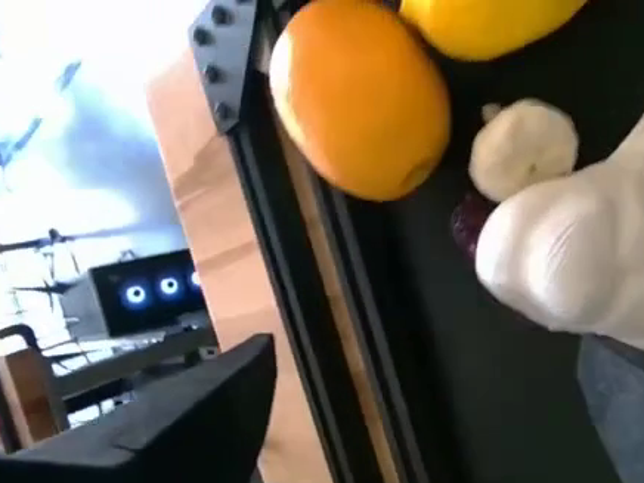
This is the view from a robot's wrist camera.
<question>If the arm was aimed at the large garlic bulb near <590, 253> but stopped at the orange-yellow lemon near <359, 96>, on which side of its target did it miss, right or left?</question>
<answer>left</answer>
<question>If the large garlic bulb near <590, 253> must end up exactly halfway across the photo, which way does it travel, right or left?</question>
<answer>left</answer>
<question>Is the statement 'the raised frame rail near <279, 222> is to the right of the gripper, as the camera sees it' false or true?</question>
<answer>false</answer>
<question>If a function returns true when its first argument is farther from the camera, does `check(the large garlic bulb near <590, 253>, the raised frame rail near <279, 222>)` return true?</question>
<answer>no</answer>
